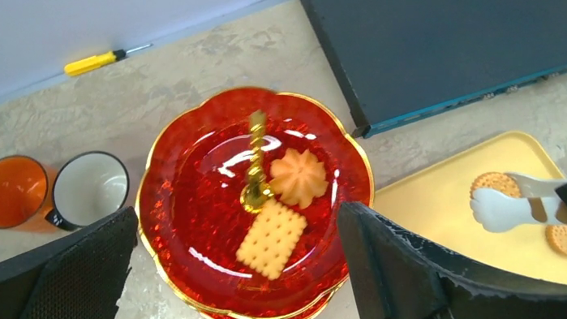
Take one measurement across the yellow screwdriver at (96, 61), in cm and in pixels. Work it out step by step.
Actual size ≈ 14.0 cm
Endpoints: (65, 72), (150, 43)
Size in the image = √((150 − 65)² + (72 − 43)²) = 90 px
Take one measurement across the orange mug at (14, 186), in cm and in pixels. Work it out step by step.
Actual size ≈ 8.9 cm
Endpoints: (14, 156), (14, 228)
Size in the image = 228 − 156 = 72 px
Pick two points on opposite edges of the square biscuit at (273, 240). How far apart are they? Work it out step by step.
Actual size ≈ 3.2 cm
Endpoints: (251, 228), (292, 251)
Size in the image = √((292 − 251)² + (251 − 228)²) = 47 px
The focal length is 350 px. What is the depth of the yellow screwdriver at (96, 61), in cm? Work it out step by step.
Distance = focal length × actual size / size in the image = 350 × 14.0 / 90 = 54.4 cm
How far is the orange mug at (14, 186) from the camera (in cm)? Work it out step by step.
Distance = focal length × actual size / size in the image = 350 × 8.9 / 72 = 43.3 cm
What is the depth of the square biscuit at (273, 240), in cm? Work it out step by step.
Distance = focal length × actual size / size in the image = 350 × 3.2 / 47 = 23.8 cm
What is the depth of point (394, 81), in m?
0.49
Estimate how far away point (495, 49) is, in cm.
50.3
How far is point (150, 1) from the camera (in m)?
0.52
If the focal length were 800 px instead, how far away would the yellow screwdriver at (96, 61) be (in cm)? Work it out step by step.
Distance = focal length × actual size / size in the image = 800 × 14.0 / 90 = 124.4 cm
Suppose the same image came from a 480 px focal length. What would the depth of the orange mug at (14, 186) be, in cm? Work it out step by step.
Distance = focal length × actual size / size in the image = 480 × 8.9 / 72 = 59.3 cm
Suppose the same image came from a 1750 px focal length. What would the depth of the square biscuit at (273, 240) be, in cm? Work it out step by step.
Distance = focal length × actual size / size in the image = 1750 × 3.2 / 47 = 119.1 cm
